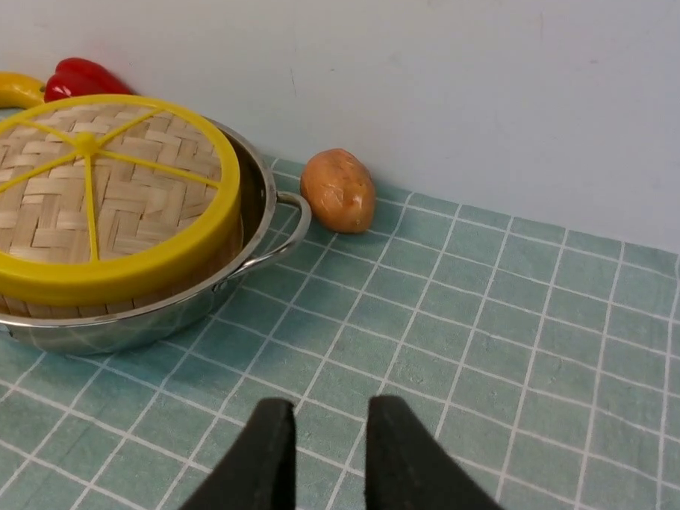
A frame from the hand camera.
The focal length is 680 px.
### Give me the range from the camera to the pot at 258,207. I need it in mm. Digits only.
555

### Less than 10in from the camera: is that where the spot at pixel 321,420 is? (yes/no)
No

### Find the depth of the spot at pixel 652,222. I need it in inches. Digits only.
23.8

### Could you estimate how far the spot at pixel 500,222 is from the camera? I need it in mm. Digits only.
646

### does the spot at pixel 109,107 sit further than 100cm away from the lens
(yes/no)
No

